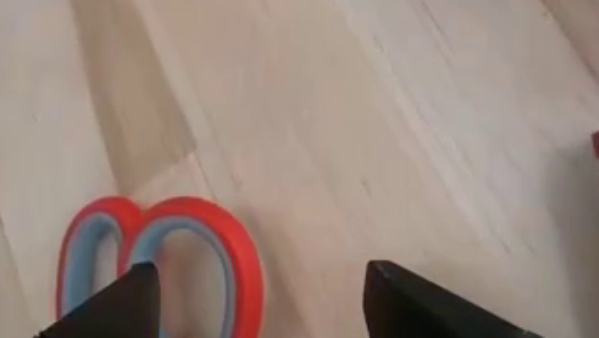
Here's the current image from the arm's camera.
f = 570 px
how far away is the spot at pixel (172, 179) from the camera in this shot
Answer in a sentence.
From where the picture was taken, the spot at pixel (172, 179) is about 15.5 cm away.
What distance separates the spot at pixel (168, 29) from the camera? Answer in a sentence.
The distance from the camera to the spot at pixel (168, 29) is 16.1 cm.
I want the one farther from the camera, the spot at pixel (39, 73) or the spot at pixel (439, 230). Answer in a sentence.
Given the spot at pixel (39, 73) and the spot at pixel (439, 230), the farther one from the lens is the spot at pixel (39, 73).
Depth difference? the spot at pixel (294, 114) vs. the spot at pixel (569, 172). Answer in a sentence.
Compared with the spot at pixel (569, 172), the spot at pixel (294, 114) is farther from the lens by 2.5 cm.
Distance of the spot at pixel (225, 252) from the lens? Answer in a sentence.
The estimated depth of the spot at pixel (225, 252) from the camera is 13.4 cm.
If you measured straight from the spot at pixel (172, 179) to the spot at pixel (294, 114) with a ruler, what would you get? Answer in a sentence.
Measured in 3D, the distance from the spot at pixel (172, 179) to the spot at pixel (294, 114) is 3.9 cm.
